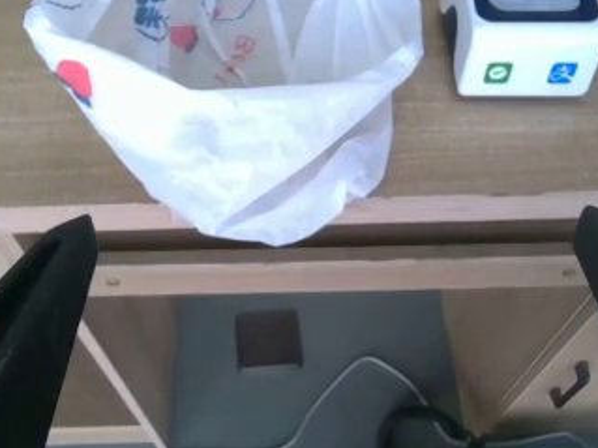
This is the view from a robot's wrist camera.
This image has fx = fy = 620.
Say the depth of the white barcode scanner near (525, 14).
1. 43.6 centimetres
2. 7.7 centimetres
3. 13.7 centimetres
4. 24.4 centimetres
1
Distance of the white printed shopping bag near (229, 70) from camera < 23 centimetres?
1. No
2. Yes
1
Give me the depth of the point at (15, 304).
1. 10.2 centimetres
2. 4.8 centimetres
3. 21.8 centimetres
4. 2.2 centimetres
1
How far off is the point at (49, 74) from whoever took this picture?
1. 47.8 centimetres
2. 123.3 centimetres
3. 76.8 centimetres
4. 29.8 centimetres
1
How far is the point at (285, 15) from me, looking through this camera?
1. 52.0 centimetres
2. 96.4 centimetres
1
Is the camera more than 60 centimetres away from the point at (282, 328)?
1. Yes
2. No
1
